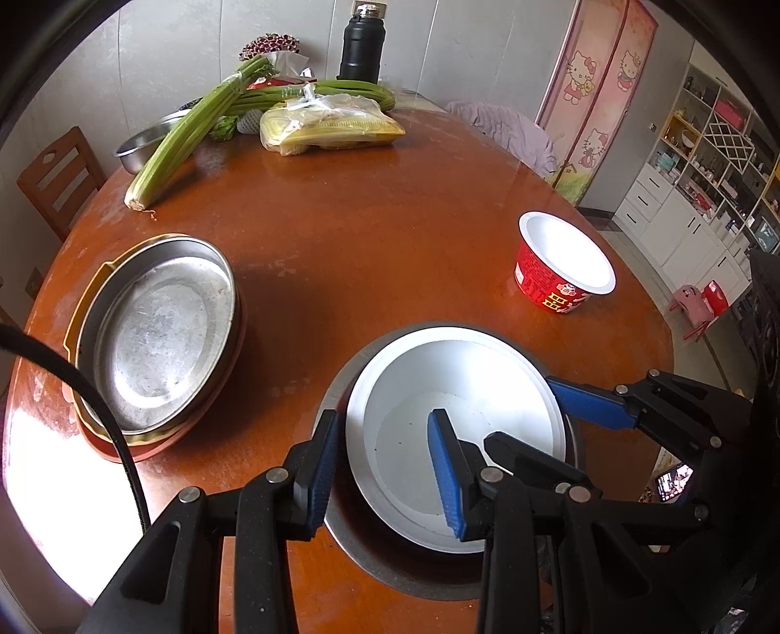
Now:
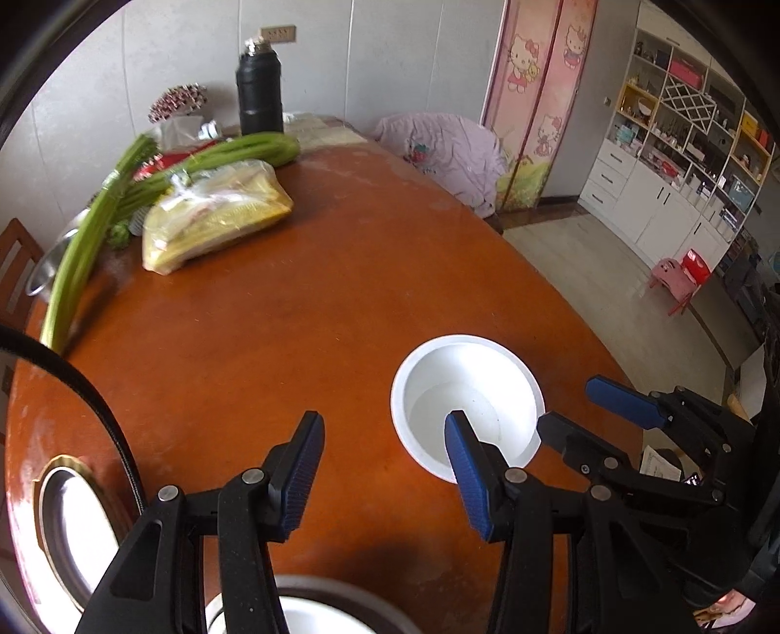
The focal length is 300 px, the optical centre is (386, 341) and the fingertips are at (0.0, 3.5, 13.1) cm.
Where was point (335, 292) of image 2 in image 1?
[444, 191]
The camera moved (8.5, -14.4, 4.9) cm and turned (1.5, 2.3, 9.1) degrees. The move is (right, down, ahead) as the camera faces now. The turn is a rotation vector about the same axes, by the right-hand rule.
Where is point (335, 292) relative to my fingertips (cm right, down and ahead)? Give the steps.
Match in image 1: (444, 191)
Lens distortion: too large to triangulate
Depth by eye ≈ 30.6 cm
Right of the camera = (x - centre x) × depth / focal length = (335 - 386) × 30.6 / 300 = -5.2 cm
Down from the camera = (y - centre y) × depth / focal length = (292 - 341) × 30.6 / 300 = -5.0 cm
Offset = (right, down, depth) - fingertips = (-5.2, -5.0, 30.6) - (0.0, 3.5, 13.1) = (-5.2, -8.5, 17.5) cm
Would the fingertips close on that exact spot? no
